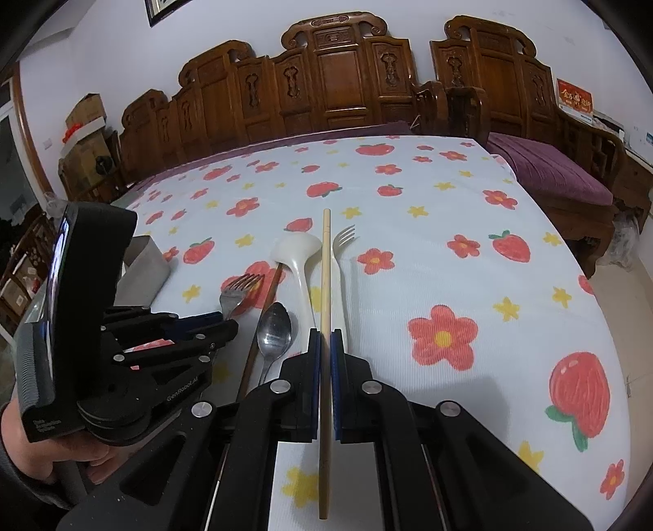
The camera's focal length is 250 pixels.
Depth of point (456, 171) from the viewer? 35.0 cm
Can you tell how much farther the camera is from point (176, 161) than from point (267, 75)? 35.9 cm
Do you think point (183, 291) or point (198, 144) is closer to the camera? Point (183, 291)
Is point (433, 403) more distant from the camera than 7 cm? Yes
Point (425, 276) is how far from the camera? 21.1 cm
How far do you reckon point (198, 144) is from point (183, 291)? 141.2 cm
